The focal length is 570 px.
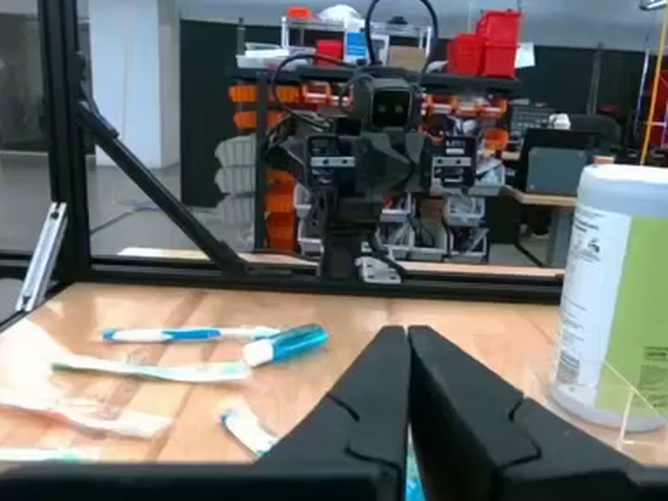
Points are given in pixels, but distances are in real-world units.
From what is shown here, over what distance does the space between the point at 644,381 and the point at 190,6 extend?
521.6 centimetres

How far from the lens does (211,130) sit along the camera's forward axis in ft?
13.176

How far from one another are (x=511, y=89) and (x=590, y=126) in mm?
482

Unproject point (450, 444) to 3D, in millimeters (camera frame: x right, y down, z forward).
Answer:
(16, 26, 75)

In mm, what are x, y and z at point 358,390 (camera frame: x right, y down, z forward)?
(3, 19, 76)

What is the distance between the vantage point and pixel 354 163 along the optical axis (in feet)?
1.949

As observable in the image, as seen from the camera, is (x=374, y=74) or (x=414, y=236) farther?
(x=414, y=236)

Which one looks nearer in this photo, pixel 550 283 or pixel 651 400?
pixel 651 400

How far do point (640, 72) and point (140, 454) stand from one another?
5045 millimetres

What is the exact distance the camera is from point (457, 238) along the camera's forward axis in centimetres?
237.2

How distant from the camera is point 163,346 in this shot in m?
0.589

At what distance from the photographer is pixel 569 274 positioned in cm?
49.4

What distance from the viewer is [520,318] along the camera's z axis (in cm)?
71.4

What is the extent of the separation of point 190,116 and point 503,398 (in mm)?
4224

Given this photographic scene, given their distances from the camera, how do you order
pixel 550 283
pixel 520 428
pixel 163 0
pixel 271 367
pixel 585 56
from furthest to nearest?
1. pixel 163 0
2. pixel 585 56
3. pixel 550 283
4. pixel 271 367
5. pixel 520 428

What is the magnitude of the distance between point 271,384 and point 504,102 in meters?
2.000

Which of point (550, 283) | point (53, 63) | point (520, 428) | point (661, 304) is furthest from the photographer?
point (550, 283)

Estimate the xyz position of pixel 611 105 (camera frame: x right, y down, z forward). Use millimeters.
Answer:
(2224, -1161, 4448)

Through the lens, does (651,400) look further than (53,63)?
No

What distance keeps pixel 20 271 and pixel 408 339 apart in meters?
0.801

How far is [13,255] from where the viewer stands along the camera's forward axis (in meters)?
0.805

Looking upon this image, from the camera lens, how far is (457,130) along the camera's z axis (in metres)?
2.235

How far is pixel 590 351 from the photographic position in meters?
0.468
